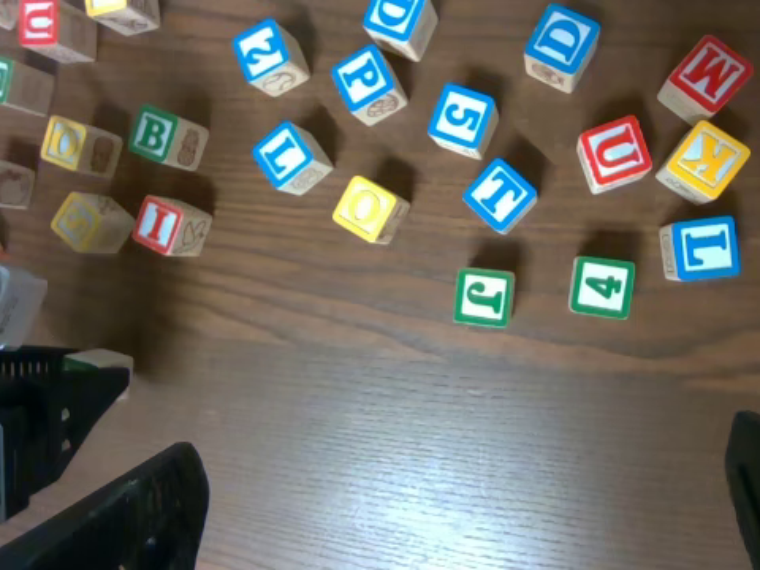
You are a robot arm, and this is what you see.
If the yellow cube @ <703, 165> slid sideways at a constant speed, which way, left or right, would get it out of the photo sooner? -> right
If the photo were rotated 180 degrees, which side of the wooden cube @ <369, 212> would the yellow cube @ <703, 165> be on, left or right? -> left
